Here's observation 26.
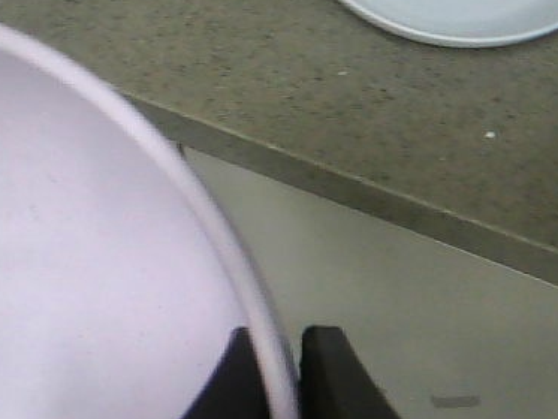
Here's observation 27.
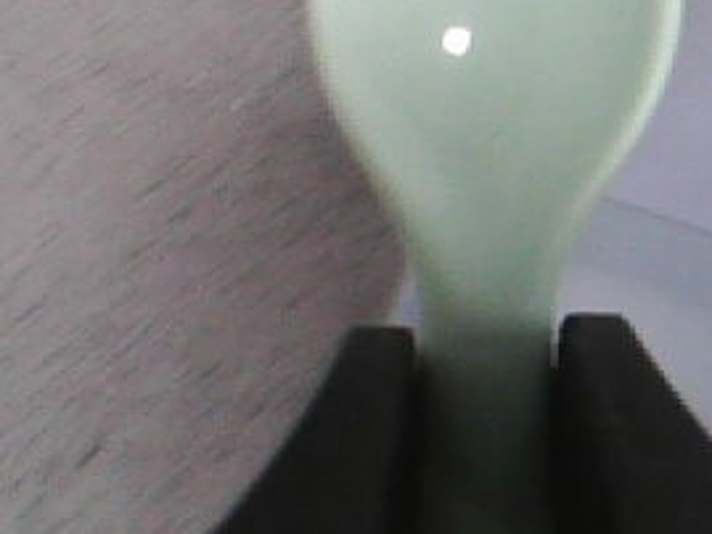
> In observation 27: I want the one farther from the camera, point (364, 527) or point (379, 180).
Point (379, 180).
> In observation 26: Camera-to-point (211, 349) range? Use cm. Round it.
Approximately 14cm.
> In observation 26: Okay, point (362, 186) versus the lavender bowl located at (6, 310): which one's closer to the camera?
The lavender bowl located at (6, 310).
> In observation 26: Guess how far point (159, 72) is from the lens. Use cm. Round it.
Approximately 44cm.
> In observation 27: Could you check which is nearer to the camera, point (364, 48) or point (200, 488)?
Point (364, 48).
